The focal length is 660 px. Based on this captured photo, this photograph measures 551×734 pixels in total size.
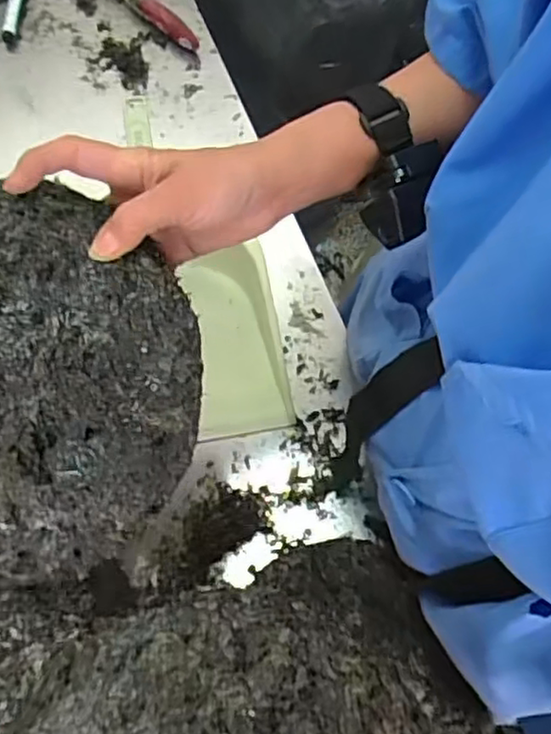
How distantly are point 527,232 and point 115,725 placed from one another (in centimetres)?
27.4

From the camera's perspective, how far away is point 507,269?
254mm

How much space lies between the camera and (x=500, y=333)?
10.32 inches

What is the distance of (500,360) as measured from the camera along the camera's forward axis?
0.265 meters

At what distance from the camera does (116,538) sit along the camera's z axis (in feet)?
1.146

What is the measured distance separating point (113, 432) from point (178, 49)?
62.6cm

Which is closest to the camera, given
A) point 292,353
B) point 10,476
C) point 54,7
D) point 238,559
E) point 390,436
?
point 10,476

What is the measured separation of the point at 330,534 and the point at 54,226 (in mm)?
389

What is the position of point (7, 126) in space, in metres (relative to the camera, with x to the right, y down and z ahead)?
(-0.326, -0.291, 0.776)

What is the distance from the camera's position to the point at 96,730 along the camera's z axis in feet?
1.006

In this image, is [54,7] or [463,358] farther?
[54,7]

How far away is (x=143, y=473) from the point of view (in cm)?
35.3

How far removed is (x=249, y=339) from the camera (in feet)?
2.137

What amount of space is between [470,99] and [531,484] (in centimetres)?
21.8

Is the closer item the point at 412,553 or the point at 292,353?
the point at 412,553

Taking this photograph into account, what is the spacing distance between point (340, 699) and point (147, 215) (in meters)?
0.246

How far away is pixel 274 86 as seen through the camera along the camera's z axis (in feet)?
3.236

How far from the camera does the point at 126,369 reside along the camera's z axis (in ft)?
1.151

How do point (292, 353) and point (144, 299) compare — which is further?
point (292, 353)

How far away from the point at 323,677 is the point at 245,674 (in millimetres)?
36

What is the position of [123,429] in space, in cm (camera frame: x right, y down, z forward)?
(-8.0, 3.3, 35.1)

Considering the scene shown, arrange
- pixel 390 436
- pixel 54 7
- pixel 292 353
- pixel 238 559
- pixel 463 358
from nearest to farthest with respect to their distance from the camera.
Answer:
1. pixel 463 358
2. pixel 390 436
3. pixel 238 559
4. pixel 292 353
5. pixel 54 7

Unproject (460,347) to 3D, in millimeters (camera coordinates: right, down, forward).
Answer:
(78, -9, 283)
